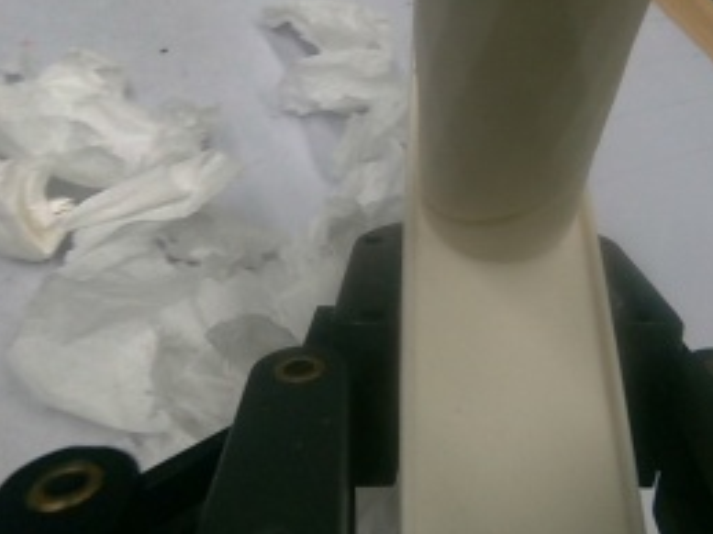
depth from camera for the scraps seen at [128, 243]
approximately 18.3 cm

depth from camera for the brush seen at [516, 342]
approximately 7.9 cm

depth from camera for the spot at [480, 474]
approximately 6.9 cm

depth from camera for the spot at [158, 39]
approximately 23.3 cm

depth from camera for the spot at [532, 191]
approximately 8.3 cm

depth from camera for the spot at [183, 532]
approximately 6.7 cm

